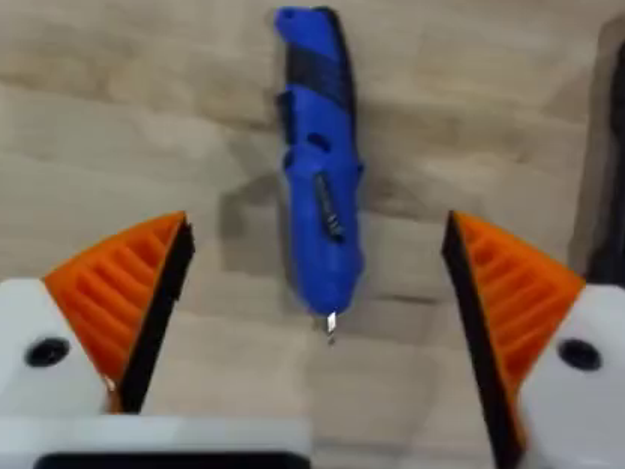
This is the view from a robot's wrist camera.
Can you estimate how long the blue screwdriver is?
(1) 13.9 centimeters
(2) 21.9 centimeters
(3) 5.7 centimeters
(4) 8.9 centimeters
(2)
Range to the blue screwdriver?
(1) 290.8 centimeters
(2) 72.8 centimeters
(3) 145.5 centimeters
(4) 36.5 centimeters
(4)
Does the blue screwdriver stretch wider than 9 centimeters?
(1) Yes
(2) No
(2)
